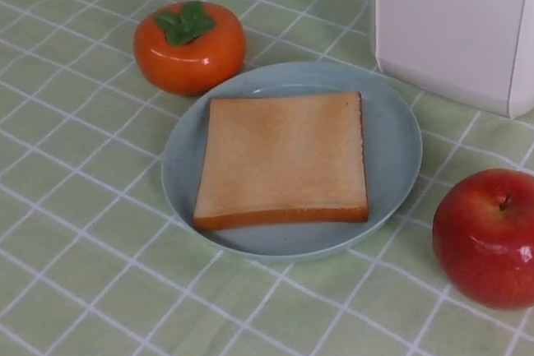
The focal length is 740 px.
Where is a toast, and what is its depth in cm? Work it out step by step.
Pixel: (281, 178)
Opposite edges: (203, 165), (363, 156)
Size in pixels = sqrt((363 - 203)**2 + (165 - 156)**2) = 160 px
True size ~ 11.5 cm
Distance from the camera = focal length * true size / size in pixels = 740 * 11.5 / 160 = 53.2 cm
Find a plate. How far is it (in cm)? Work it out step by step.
Pixel: (281, 241)
Opposite edges: (163, 161), (420, 161)
Size in pixels = 420 - 163 = 257 px
True size ~ 18.6 cm
Distance from the camera = focal length * true size / size in pixels = 740 * 18.6 / 257 = 53.6 cm
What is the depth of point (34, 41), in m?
0.697
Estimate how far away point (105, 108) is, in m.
0.620
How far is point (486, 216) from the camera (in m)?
0.413
